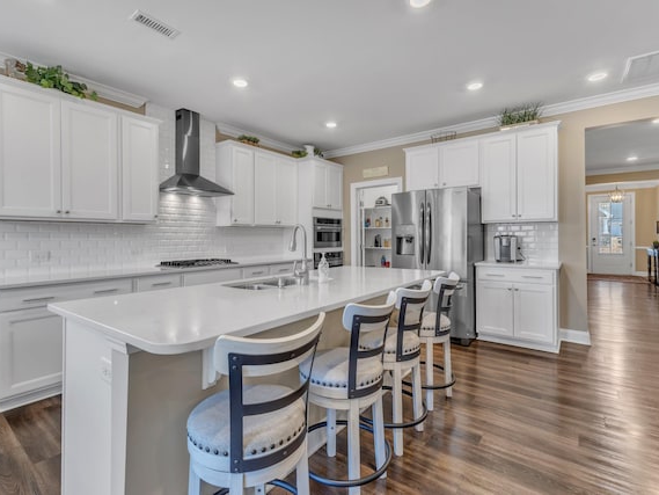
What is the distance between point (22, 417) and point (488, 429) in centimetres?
321

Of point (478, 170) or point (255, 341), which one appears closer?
point (255, 341)

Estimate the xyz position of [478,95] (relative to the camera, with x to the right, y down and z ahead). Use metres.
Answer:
(1.63, -1.67, 3.89)

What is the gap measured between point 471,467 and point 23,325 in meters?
3.19

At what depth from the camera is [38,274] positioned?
9.86 ft

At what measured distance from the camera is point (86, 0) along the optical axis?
7.30ft

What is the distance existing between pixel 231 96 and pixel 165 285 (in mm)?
2156

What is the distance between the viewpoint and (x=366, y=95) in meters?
3.85

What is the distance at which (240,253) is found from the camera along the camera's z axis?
5054mm

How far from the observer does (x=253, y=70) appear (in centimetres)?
324

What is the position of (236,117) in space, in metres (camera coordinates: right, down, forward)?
(-1.21, -1.68, 4.47)

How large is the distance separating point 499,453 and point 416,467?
1.72 feet

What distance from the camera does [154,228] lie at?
3.99 metres

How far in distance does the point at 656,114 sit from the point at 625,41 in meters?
1.42

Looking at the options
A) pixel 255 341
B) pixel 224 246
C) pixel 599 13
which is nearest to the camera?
pixel 255 341

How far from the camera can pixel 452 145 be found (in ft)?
15.2

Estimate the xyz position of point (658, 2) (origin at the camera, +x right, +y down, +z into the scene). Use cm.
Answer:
(218, -163, 240)

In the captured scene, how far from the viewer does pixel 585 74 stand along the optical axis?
346cm

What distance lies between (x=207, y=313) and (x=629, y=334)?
530 cm

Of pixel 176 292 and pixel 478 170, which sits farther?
pixel 478 170

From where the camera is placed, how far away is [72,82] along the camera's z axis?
305cm

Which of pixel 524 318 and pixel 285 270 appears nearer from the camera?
pixel 524 318

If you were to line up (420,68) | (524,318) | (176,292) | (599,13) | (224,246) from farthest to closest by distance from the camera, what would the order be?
1. (224,246)
2. (524,318)
3. (420,68)
4. (599,13)
5. (176,292)
